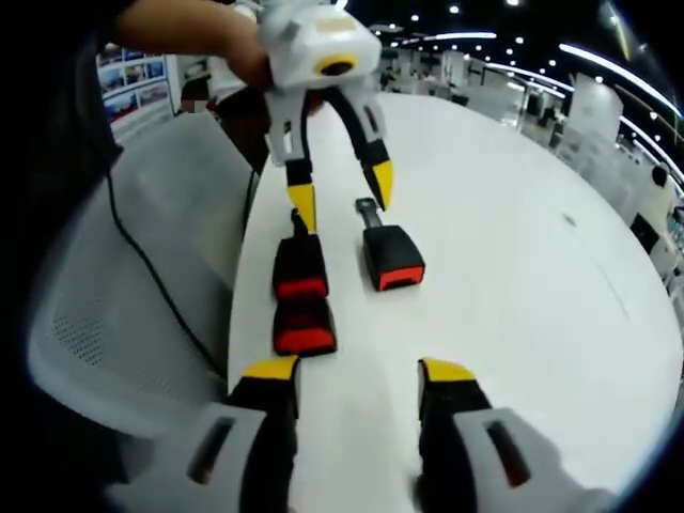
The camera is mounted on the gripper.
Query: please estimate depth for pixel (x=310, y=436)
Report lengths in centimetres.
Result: 13.3 cm
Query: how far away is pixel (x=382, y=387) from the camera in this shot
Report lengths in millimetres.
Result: 159 mm
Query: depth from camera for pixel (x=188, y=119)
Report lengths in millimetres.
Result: 230 mm
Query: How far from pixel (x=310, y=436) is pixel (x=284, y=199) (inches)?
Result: 12.3 in
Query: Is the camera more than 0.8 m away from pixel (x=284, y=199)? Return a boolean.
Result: false
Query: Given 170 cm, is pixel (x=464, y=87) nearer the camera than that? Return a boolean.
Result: false
